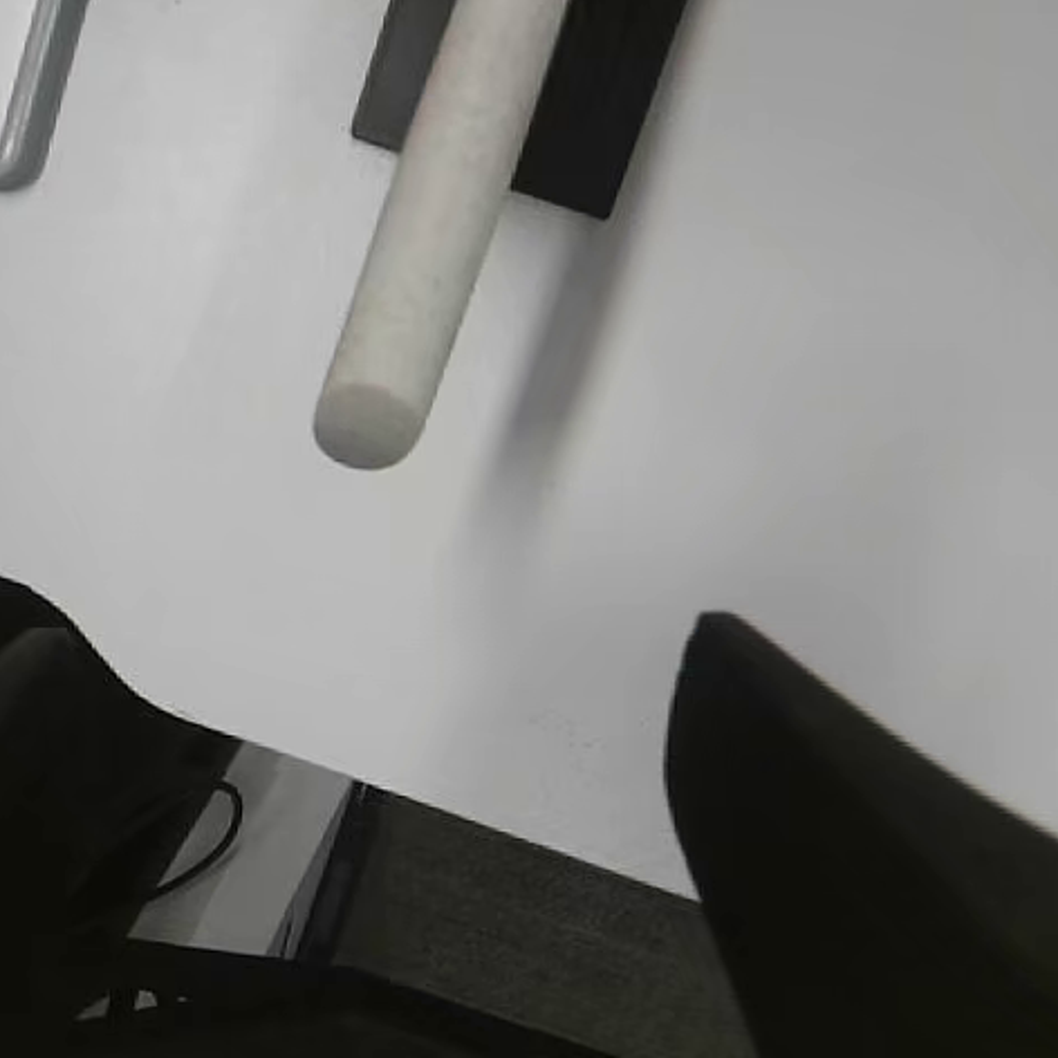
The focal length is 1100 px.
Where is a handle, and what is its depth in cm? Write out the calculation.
Location: (483, 93)
Endpoints: (388, 199), (492, 235)
Size in the image = sqrt((492 - 388)^2 + (235 - 199)^2) = 110 px
Actual size ≈ 1.8 cm
Distance = focal length * actual size / size in the image = 1100 * 1.8 / 110 = 18.0 cm
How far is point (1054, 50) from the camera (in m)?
0.304
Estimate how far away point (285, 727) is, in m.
0.349
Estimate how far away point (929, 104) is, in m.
0.308
